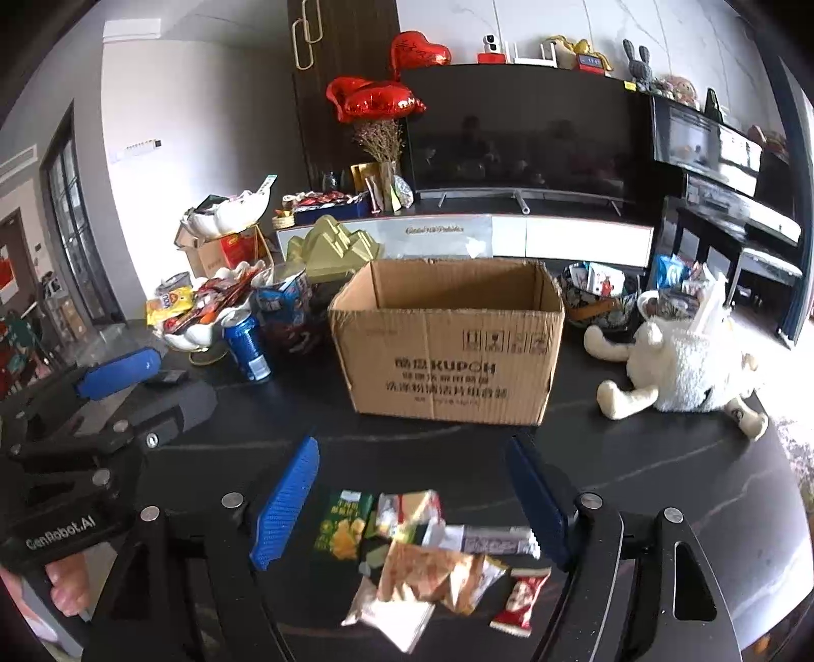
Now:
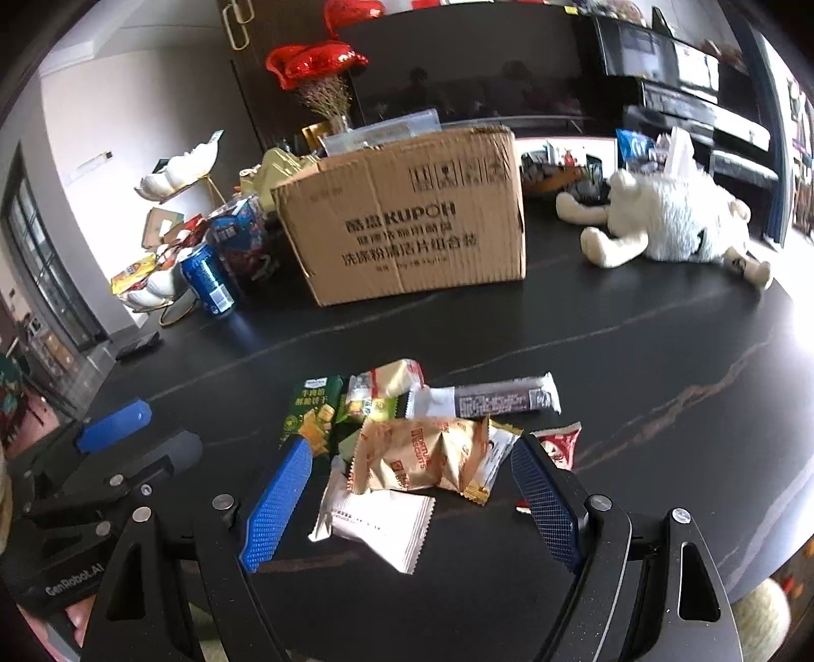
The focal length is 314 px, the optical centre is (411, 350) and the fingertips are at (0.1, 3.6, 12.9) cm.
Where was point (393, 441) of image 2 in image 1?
[413, 569]
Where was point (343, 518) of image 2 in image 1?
[369, 614]
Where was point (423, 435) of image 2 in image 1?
[436, 569]
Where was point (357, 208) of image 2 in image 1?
[408, 350]
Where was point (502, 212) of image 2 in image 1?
[535, 377]
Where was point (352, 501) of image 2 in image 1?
[376, 603]
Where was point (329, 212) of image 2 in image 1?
[382, 346]
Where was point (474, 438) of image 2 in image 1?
[471, 570]
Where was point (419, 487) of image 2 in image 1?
[427, 600]
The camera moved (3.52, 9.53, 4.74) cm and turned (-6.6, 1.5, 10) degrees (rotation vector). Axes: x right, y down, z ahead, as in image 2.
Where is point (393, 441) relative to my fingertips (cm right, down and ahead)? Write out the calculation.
Match in image 1: (413, 569)
Lens distortion: too large to triangulate
Depth ≈ 18.0 cm
Right of the camera ≈ -1.1 cm
Down from the camera ≈ 5.4 cm
Offset = (right, down, depth) - fingertips = (-1.1, 5.4, 18.0) - (0.1, 3.6, 12.9) = (-1.2, 1.8, 5.1) cm
Would closing now pinch that exact spot? no
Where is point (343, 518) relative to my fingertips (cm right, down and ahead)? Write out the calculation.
Match in image 1: (369, 614)
Lens distortion: too large to triangulate
Depth ≈ 15.9 cm
Right of the camera ≈ -3.9 cm
Down from the camera ≈ 9.6 cm
Offset = (right, down, depth) - fingertips = (-3.9, 9.6, 15.9) - (0.1, 3.6, 12.9) = (-4.0, 6.0, 3.0) cm
Would closing now pinch that exact spot? no
